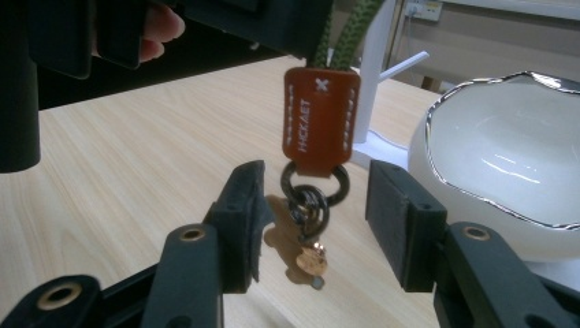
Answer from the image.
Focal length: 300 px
To reach the white bowl seen at (x=494, y=151), does the orange tag need to go left or right, judging by the image?

right

If the gripper picked up the white bowl seen at (x=494, y=151), would it bring it closer to the camera or farther from the camera to place it at the orange tag?

closer

In the displayed image, does the orange tag lie down or up relative to the white bowl seen at (x=494, y=151)?

up

